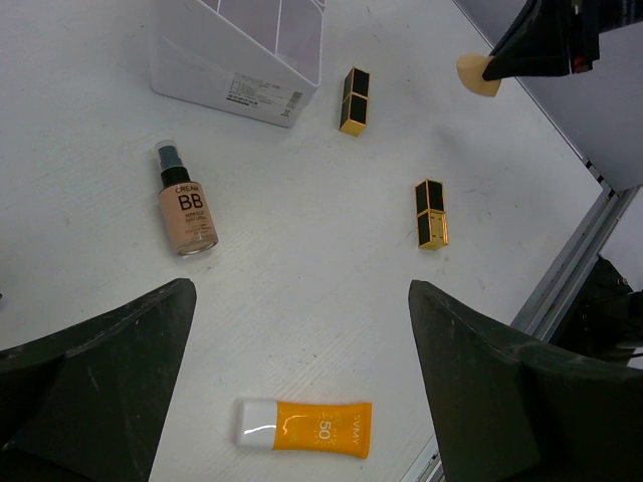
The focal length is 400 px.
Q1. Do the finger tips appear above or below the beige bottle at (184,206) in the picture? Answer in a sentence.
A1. The finger tips appear below the beige bottle at (184,206) in the picture.

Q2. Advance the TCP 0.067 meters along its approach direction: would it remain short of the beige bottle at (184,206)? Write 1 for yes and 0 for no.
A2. 1

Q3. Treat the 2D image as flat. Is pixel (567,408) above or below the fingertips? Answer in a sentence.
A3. Pixel (567,408) appears below the fingertips in the 2D image.

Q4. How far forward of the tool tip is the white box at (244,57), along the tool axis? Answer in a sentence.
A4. The approach depth from the fingertips to the white box at (244,57) is about 0.23 meters.

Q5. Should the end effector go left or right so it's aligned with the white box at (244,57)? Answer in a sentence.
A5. For alignment with the white box at (244,57), the direction of travel is left.

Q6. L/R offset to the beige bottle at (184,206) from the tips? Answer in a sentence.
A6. For the fingers to line up with the beige bottle at (184,206), the hand should shift 0.10 meters left.

